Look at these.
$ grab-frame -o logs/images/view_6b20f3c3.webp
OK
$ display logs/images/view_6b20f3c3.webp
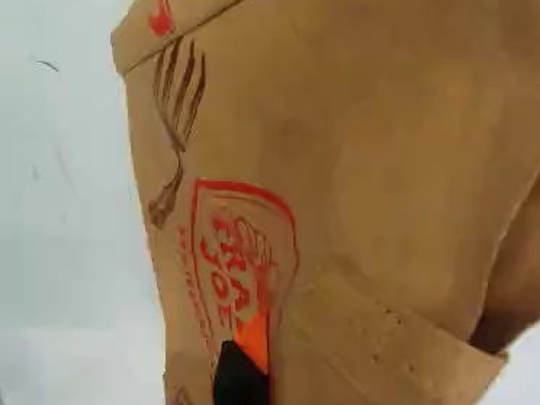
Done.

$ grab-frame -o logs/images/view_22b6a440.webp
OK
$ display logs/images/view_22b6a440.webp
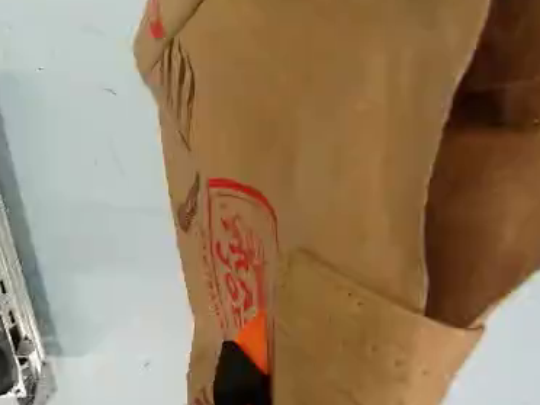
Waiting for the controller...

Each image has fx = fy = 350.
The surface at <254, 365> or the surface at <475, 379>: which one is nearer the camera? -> The surface at <254, 365> is in front.
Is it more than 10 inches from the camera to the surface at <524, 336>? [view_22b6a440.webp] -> yes
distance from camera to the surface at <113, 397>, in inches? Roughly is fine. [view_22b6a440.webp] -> The depth is 24 inches.
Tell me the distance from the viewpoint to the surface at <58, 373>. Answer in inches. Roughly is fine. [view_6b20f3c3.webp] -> 16 inches or so.
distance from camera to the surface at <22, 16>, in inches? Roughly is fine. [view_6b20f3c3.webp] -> 13 inches, roughly.
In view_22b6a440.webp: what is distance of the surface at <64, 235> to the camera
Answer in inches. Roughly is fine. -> It's about 22 inches away.
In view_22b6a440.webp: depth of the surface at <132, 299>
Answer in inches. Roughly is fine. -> Depth: 23 inches.
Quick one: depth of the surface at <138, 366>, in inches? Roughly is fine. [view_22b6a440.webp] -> Around 24 inches.
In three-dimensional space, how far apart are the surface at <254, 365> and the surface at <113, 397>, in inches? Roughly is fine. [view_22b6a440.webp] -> Best guess: 26 inches.
